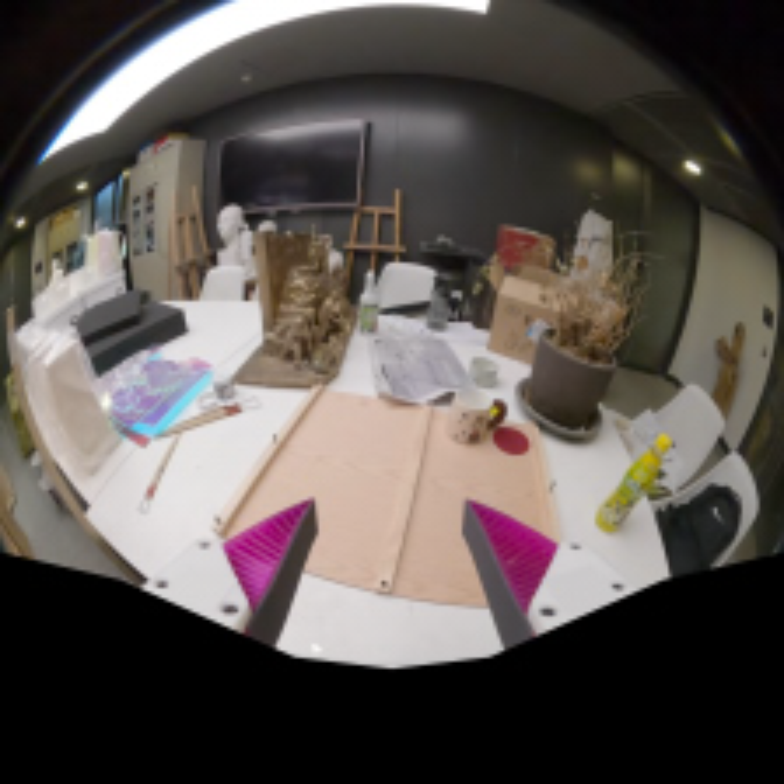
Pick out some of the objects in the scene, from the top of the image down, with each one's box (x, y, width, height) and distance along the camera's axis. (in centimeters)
black television: [220, 119, 148, 95], 205.7 cm
wooden easel: [168, 186, 46, 115], 221.8 cm
wooden easel: [343, 189, 63, 98], 244.7 cm
white chair: [378, 262, 56, 50], 196.6 cm
white chair: [200, 266, 45, 35], 188.1 cm
cardboard box: [486, 270, 74, 94], 91.8 cm
newspaper sheet: [371, 336, 98, 66], 89.0 cm
patterned ceramic cup: [448, 388, 60, 56], 60.5 cm
wooden drawing board: [220, 392, 340, 214], 53.6 cm
dark red disc: [494, 427, 34, 28], 66.5 cm
yellow spray bottle: [595, 434, 77, 98], 37.6 cm

